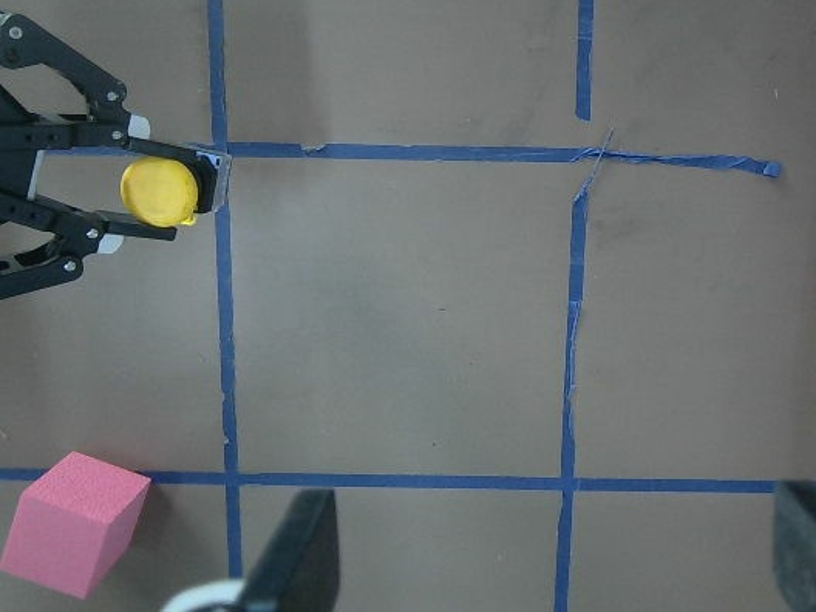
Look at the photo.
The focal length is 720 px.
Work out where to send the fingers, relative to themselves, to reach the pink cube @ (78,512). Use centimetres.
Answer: left: 28.5cm, down: 14.6cm and forward: 28.3cm
